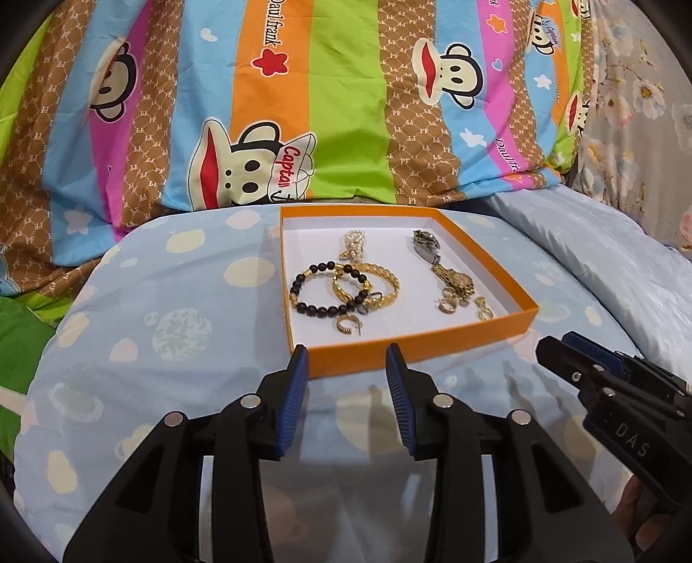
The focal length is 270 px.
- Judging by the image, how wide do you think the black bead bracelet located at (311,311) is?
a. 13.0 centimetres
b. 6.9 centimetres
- b. 6.9 centimetres
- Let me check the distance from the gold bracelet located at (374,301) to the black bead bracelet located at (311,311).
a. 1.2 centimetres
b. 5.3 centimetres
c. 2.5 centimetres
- b. 5.3 centimetres
